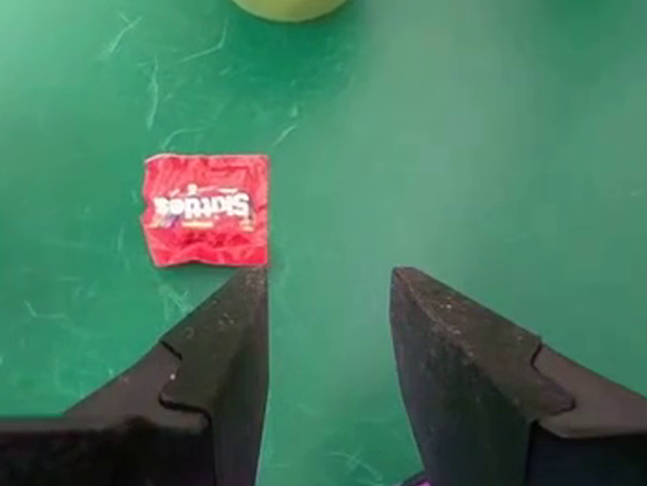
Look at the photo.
Input: What's the red candy packet at (202,189)'s width?
1. 230 mm
2. 131 mm
3. 75 mm
Output: 3. 75 mm
Input: Depth reading at the red candy packet at (202,189)?
1. 384 mm
2. 749 mm
3. 1459 mm
Output: 1. 384 mm
